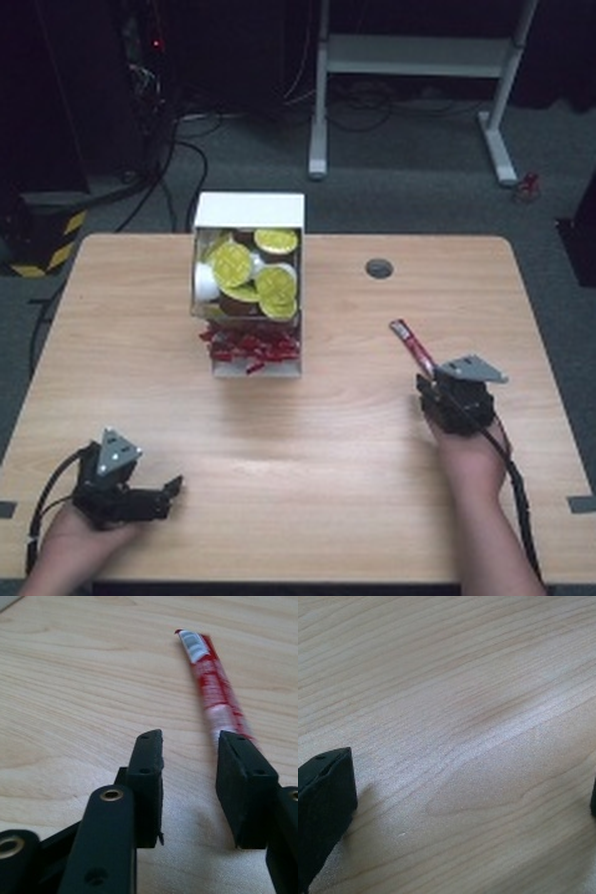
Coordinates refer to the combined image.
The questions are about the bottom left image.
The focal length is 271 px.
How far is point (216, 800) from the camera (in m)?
0.127
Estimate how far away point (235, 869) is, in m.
0.109
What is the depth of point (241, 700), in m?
0.167
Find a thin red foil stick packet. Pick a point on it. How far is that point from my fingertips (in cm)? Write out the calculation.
Where the fingertips would meet: at (189, 760), depth ≈ 11.2 cm
Thin red foil stick packet: at (214, 689), depth ≈ 16.0 cm
Forward = object depth - fingertip depth = 16.0 - 11.2 = 4.8 cm
Right of the fingertips ≈ 1.8 cm
Down from the fingertips ≈ -3.9 cm
Total distance = √(forward² + right² + down²) = √(4.8² + 1.8² + (-3.9)²) = 6.4 cm
